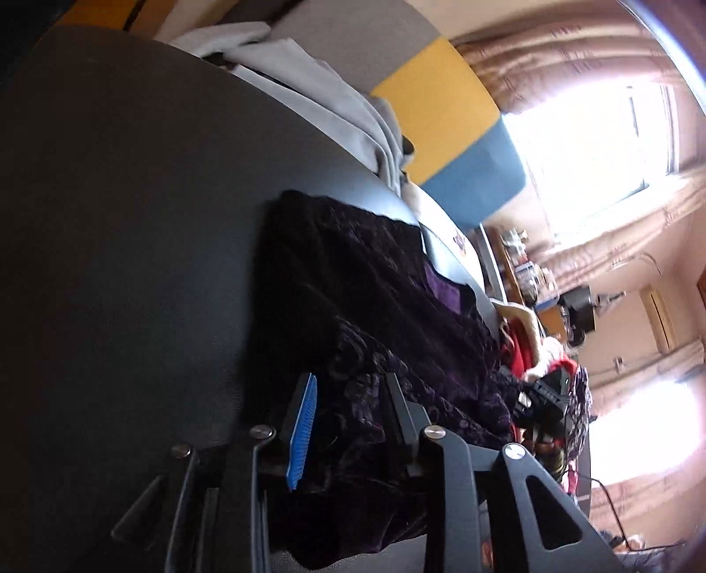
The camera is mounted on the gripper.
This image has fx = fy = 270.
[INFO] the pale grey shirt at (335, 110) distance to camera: 19.4 inches
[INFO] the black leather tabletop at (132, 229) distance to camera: 4.7 inches
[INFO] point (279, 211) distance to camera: 8.0 inches
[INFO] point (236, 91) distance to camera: 8.9 inches
